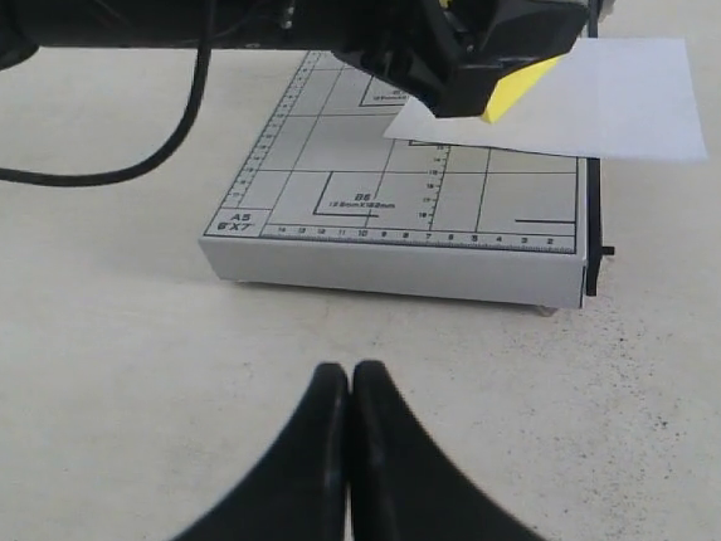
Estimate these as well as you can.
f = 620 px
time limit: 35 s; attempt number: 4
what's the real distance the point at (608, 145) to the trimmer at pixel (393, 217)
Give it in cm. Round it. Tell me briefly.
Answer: Somewhere around 11 centimeters.
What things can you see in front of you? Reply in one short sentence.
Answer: I can see a paper trimmer with printed rulers and grid lines, a white sheet of paper, a black cable, and dark gripper parts, all over a pale speckled surface.
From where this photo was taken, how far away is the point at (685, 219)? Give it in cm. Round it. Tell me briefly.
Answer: Looks like 30 centimeters.
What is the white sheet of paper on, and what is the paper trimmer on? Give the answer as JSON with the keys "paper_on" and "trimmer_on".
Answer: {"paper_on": "paper trimmer", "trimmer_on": "pale speckled surface"}
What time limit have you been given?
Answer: My time limit is 35 s.
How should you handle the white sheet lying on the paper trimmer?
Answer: Grip it gently by a free edge so it doesn't crease, and keep clear of the trimmer's cutting side.
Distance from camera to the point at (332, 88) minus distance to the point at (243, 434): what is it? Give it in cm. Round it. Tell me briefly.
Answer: My estimate is 10 centimeters.
